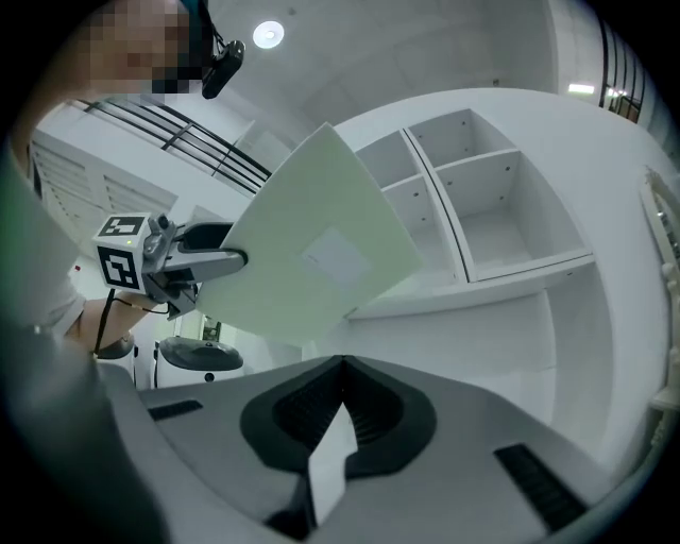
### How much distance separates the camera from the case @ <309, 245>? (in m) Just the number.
0.19

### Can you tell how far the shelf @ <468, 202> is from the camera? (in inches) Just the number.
17

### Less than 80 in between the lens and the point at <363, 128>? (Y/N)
Y

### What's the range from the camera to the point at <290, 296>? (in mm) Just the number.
232

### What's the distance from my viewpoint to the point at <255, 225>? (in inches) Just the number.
6

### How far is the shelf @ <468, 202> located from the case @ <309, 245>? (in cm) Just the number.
54

